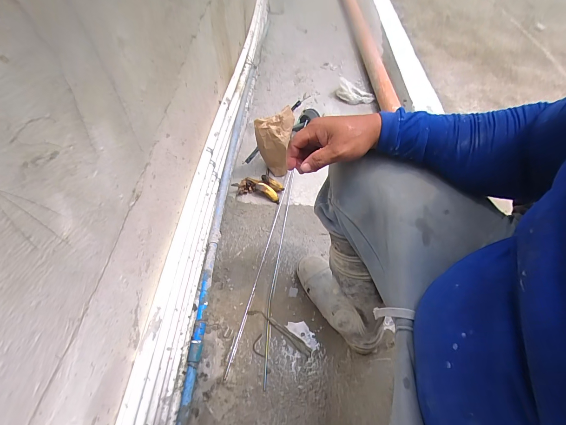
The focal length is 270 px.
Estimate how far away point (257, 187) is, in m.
0.948
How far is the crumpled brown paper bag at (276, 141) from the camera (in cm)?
95.4
